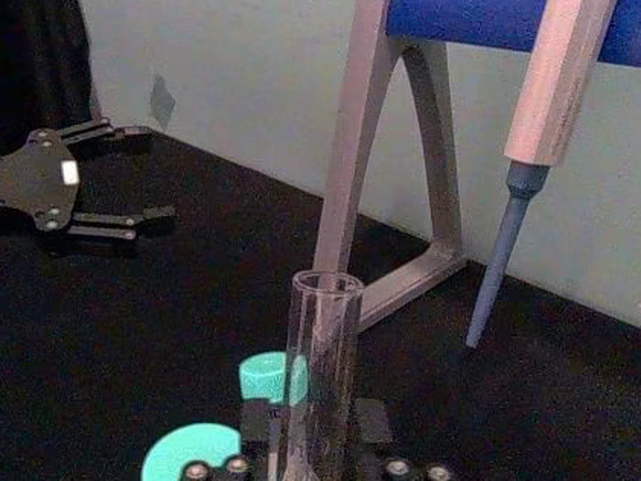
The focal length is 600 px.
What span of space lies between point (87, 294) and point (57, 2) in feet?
1.917

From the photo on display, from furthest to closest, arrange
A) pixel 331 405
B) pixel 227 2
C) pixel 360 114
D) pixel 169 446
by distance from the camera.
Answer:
pixel 227 2, pixel 360 114, pixel 169 446, pixel 331 405

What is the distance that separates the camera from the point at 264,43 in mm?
614

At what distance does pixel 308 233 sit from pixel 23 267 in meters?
0.257

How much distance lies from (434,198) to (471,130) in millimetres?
62

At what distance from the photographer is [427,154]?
44.4 centimetres

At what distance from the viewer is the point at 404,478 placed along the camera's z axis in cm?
13.5

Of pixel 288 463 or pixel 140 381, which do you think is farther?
pixel 140 381

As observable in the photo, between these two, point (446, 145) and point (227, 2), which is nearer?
point (446, 145)

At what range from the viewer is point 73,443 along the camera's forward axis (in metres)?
0.336

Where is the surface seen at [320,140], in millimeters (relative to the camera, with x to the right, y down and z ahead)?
(0, -101, 607)

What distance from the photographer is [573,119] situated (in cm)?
26.3

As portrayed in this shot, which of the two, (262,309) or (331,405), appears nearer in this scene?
(331,405)

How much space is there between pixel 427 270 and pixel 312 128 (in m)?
0.211

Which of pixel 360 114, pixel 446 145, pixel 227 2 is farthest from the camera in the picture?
pixel 227 2

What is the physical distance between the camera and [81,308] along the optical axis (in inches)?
17.95

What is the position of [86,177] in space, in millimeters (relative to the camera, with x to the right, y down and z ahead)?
(-283, -76, 706)

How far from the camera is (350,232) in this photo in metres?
0.377

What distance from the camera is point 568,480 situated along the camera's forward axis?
0.318m

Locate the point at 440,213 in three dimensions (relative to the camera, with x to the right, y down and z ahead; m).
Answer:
(0.093, -0.021, 0.474)

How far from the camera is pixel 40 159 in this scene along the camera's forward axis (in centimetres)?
35.3

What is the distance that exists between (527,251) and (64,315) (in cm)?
36.0

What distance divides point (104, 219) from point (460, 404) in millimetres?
237
